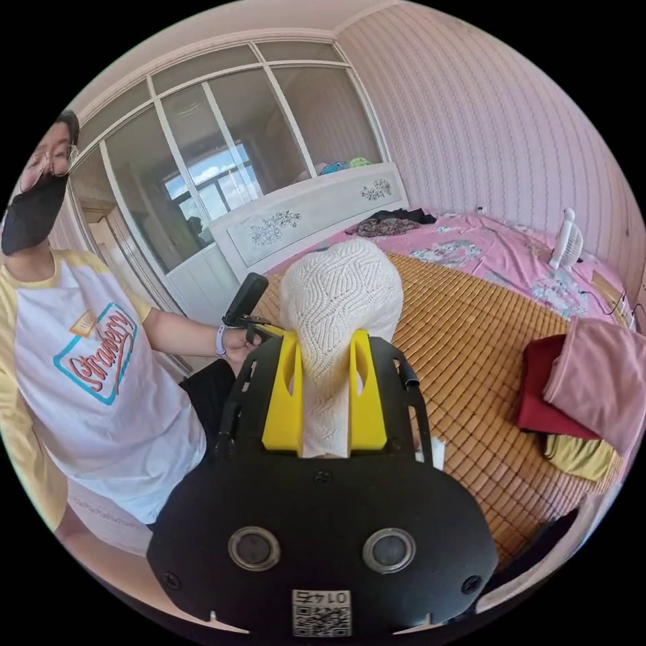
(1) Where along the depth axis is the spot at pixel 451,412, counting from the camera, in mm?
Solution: 324 mm
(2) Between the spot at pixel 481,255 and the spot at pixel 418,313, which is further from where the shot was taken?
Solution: the spot at pixel 481,255
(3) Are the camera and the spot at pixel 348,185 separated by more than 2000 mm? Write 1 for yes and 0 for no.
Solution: 0
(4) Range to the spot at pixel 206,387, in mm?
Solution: 459 mm
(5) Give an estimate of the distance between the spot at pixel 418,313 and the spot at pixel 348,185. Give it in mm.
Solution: 1403 mm
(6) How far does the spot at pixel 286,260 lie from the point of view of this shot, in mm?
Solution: 1373 mm
